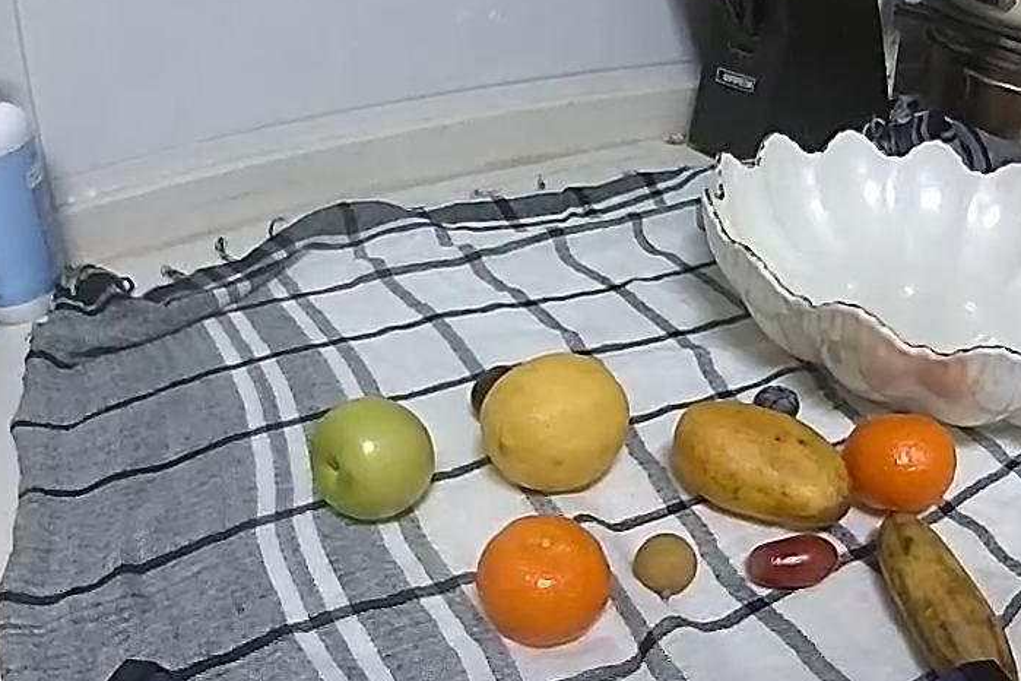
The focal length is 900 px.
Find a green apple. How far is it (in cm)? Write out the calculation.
Pixel: (373, 458)
Edges: (368, 396), (376, 523)
Apparent size = √((376 − 368)² + (523 − 396)²) = 127 px
True size ≈ 4.9 cm
Depth = focal length × true size ÷ apparent size = 900 × 4.9 ÷ 127 = 34.7 cm
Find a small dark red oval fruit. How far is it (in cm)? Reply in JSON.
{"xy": [792, 560], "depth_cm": 32.2}
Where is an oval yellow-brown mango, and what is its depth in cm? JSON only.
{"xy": [760, 462], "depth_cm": 34.2}
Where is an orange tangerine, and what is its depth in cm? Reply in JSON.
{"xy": [899, 462], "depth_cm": 34.2}
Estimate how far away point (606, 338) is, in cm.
47.3
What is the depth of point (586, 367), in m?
0.361
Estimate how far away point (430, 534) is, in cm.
35.0
